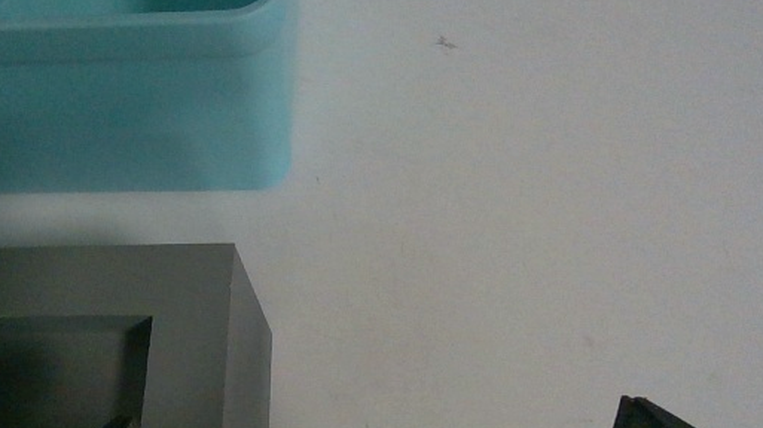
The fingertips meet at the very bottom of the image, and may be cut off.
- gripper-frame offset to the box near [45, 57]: Left 0.08 m / up 0.04 m / forward 0.10 m.
